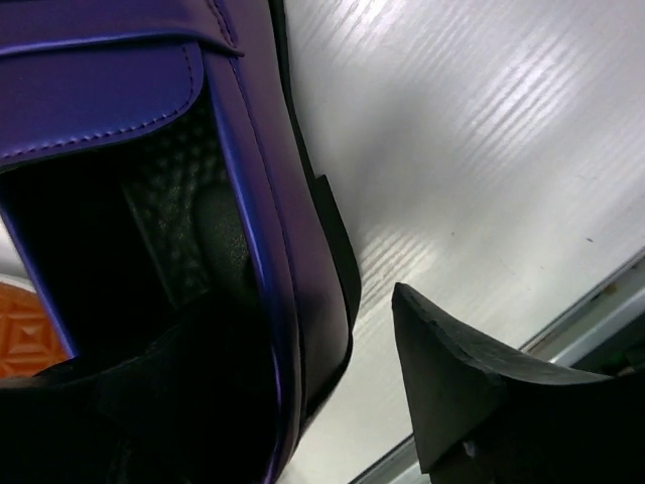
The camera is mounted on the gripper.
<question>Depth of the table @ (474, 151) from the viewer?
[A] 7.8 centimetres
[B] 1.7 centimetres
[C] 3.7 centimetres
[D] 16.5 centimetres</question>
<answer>D</answer>
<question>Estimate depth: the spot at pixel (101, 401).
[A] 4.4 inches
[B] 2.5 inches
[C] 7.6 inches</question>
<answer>B</answer>
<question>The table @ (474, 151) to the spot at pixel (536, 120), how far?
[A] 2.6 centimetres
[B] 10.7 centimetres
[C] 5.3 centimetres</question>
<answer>A</answer>
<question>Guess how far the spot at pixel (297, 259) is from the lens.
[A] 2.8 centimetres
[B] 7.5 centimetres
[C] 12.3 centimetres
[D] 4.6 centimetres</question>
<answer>C</answer>
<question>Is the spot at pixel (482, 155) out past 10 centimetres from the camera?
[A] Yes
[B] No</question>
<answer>A</answer>
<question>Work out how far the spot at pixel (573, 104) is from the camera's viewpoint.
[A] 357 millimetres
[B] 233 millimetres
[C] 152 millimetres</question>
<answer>C</answer>
